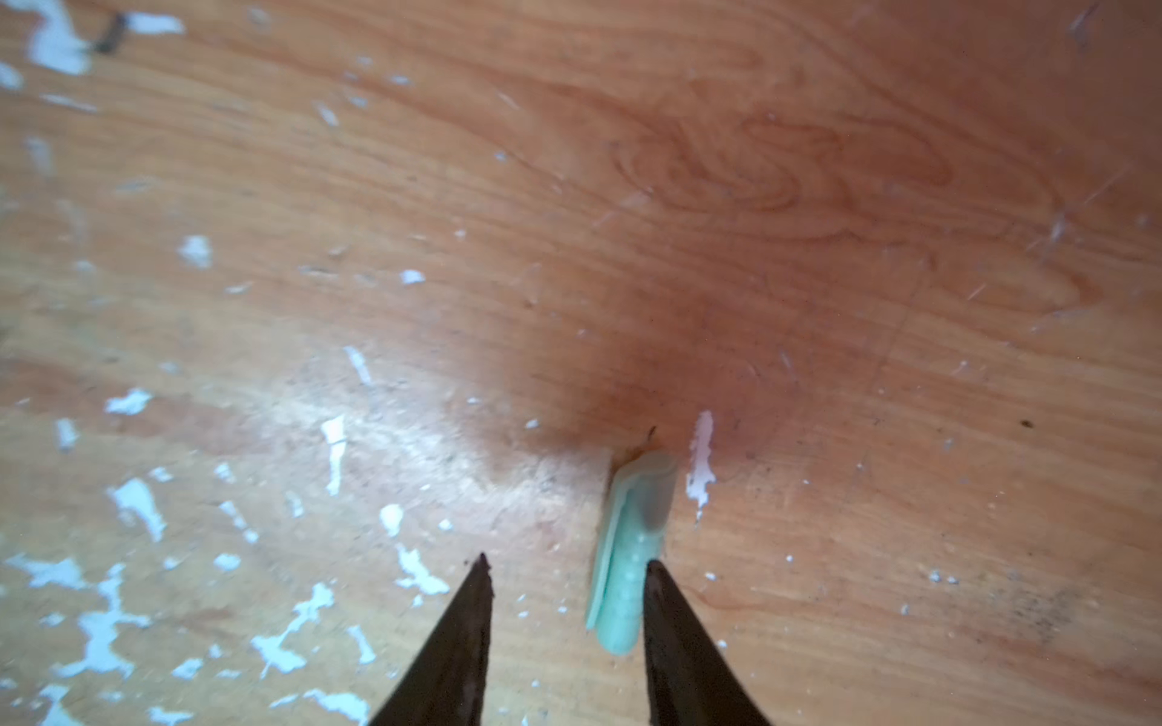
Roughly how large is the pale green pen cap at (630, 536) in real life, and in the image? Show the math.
Real size ~ 6.2 cm
Edge pixels: (605, 648), (650, 451)
Apparent size = sqrt((650 - 605)**2 + (648 - 451)**2) = 202 px
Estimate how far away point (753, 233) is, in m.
0.101
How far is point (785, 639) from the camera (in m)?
0.138
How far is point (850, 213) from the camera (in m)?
0.101
